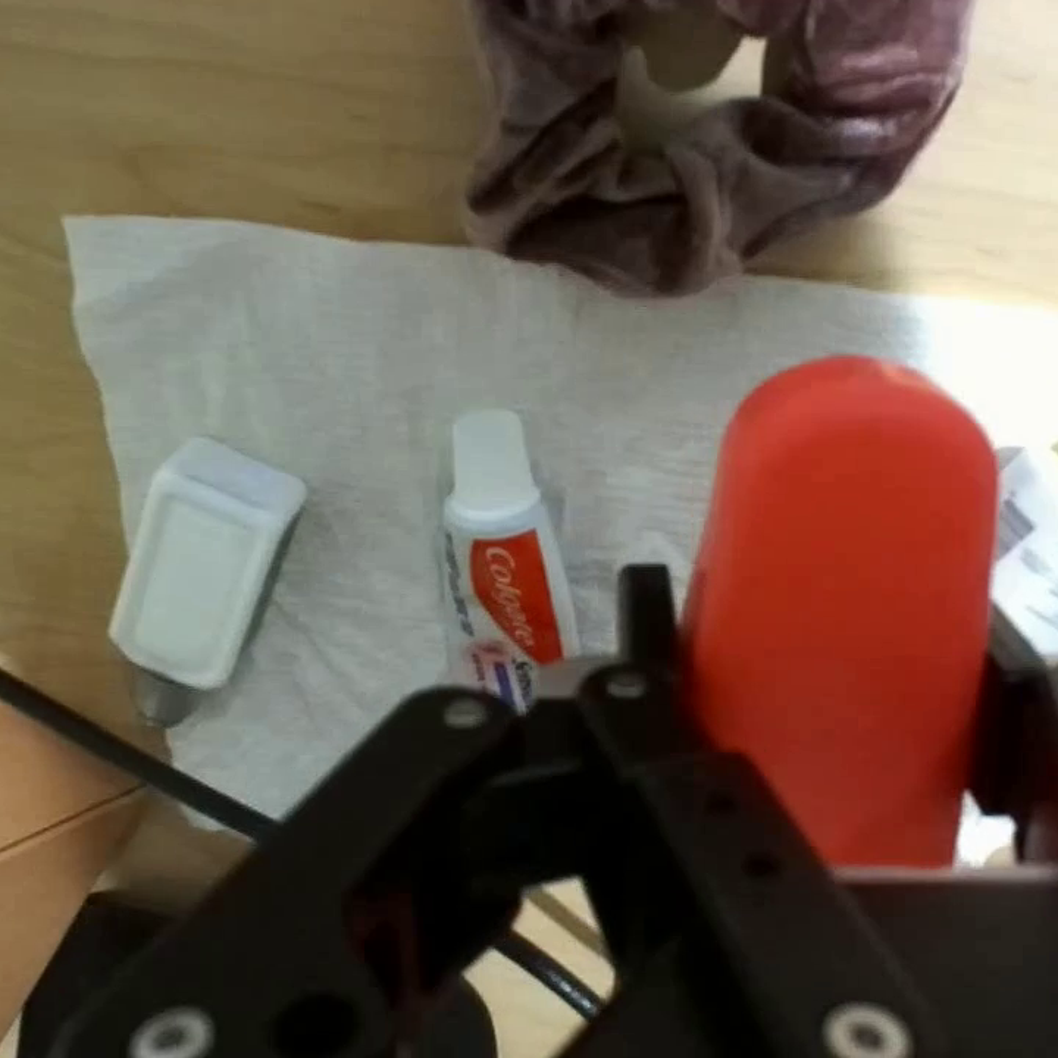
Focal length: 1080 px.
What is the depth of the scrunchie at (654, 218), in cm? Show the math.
Actual size: about 8.4 cm
Opposite edges: (487, 146), (920, 146)
Apparent size = 920 - 487 = 433 px
Distance from the camera = focal length * actual size / apparent size = 1080 * 8.4 / 433 = 21.0 cm
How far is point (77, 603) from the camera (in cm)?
29.1
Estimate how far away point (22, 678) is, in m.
0.306
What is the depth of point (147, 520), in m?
0.249
